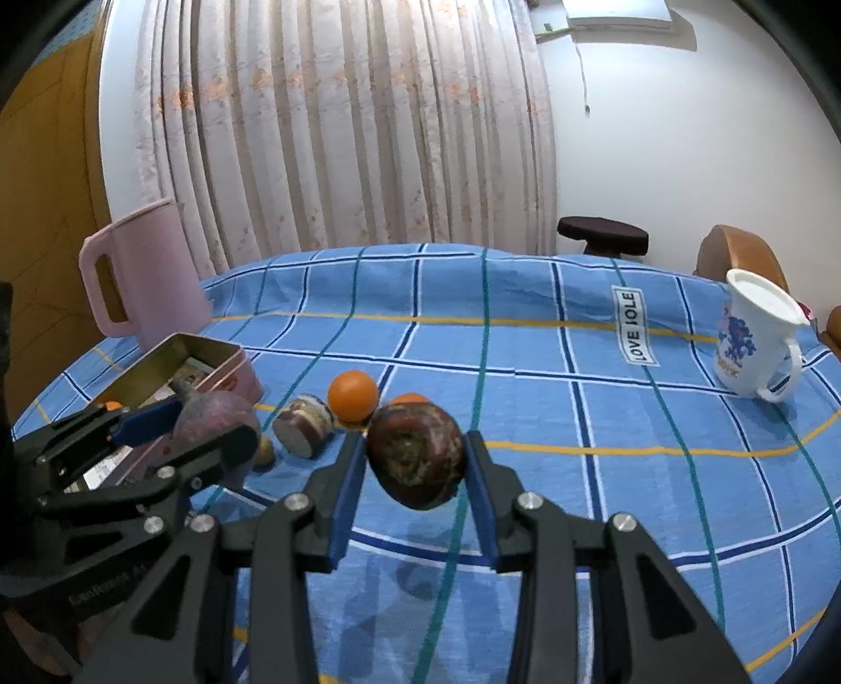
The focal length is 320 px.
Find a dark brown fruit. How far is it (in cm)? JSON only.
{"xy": [416, 456], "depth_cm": 10.5}
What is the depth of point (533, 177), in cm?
183.1
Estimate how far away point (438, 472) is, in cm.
10.2
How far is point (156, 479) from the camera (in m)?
0.081
